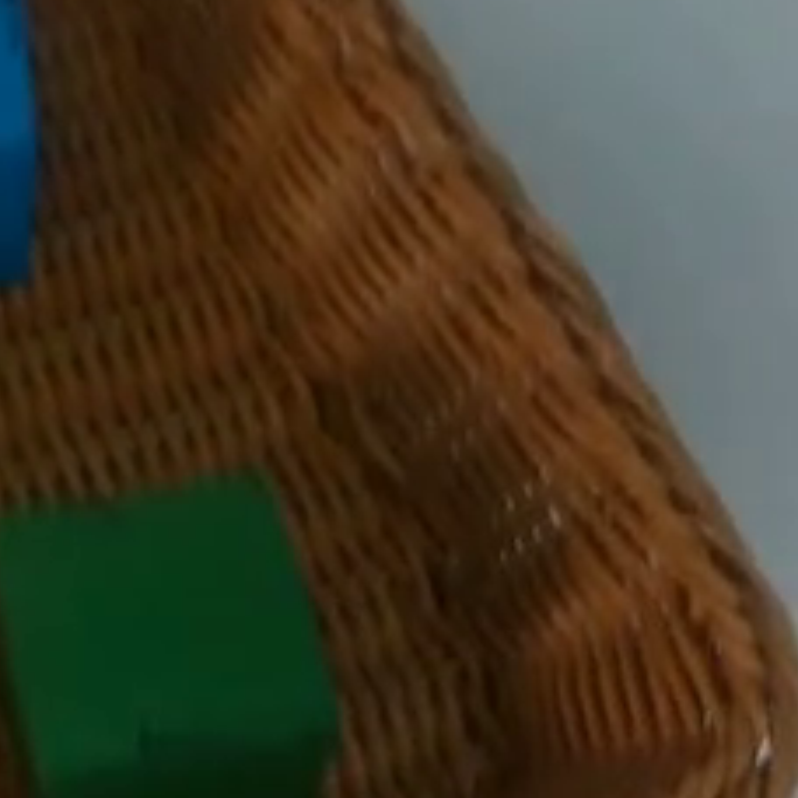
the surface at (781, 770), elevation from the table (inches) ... 2.6
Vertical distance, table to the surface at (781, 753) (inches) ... 2.6
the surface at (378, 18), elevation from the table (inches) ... 2.5
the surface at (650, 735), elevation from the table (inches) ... 1.8
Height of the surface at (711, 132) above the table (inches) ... 0.0
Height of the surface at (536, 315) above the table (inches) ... 2.5
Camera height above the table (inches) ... 15.1
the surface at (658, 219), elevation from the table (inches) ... 0.0
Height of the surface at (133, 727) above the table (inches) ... 2.5
